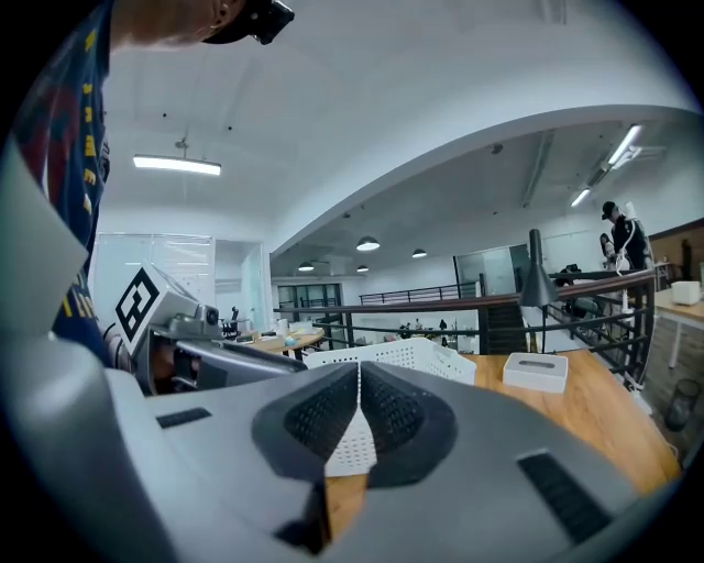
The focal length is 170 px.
Verify: the surface at x=293, y=139 has smaller depth from the camera than the surface at x=212, y=266.
(A) No
(B) Yes
Answer: B
How distant is the surface at x=212, y=266 from the surface at x=293, y=139?
(A) 1172 cm
(B) 251 cm
(C) 543 cm
Answer: B
Determine whether the surface at x=235, y=192 is positioned at a distance of less than 100 cm from the camera.
(A) No
(B) Yes
Answer: A
I need to know which is nearer the camera, the surface at x=297, y=335 or the surface at x=281, y=143.
(A) the surface at x=281, y=143
(B) the surface at x=297, y=335
Answer: B
